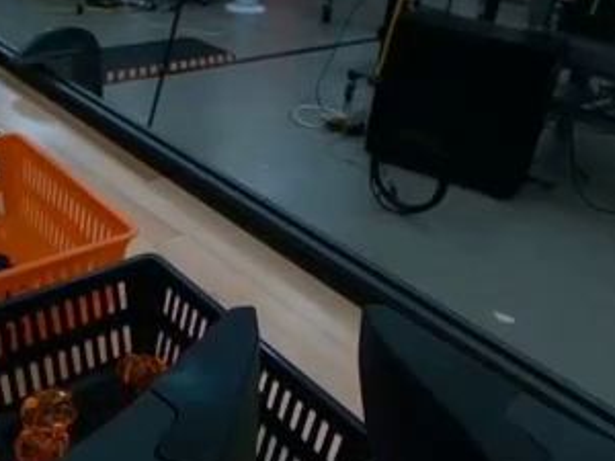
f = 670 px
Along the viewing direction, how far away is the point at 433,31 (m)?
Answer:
2.360 m
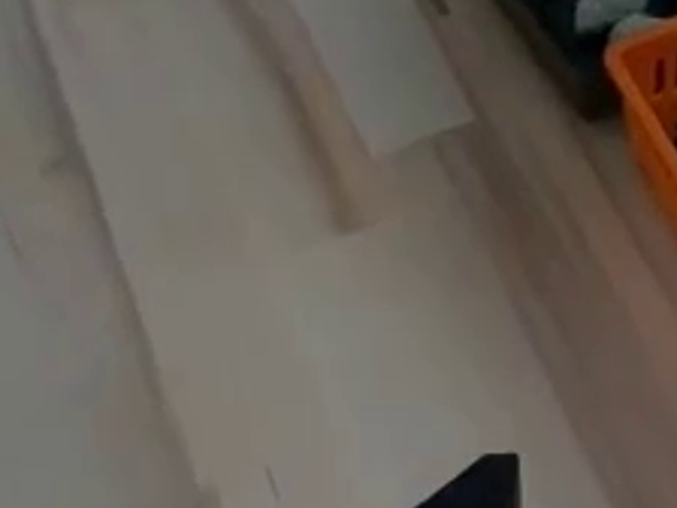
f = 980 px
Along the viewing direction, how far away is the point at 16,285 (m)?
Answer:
0.365 m
